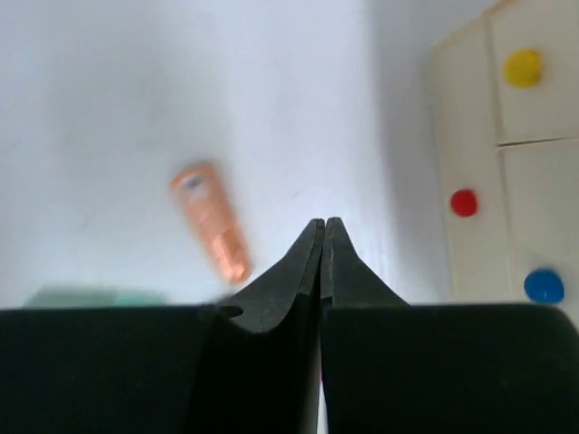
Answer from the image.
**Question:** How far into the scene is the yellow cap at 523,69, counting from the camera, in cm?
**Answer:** approx. 21.9 centimetres

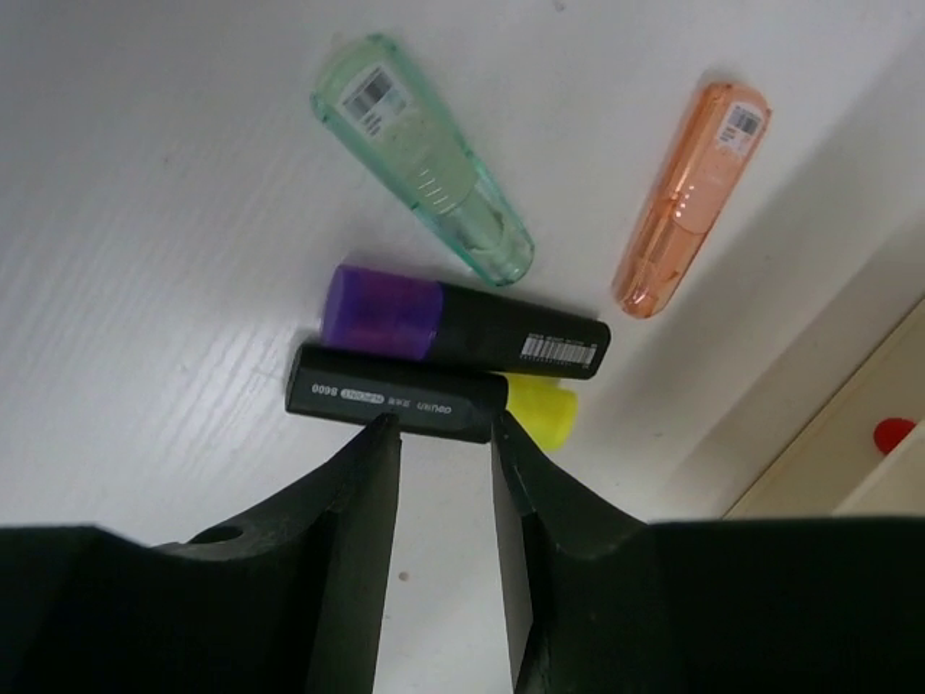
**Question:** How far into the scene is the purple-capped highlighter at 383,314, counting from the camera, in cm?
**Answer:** approx. 17.6 centimetres

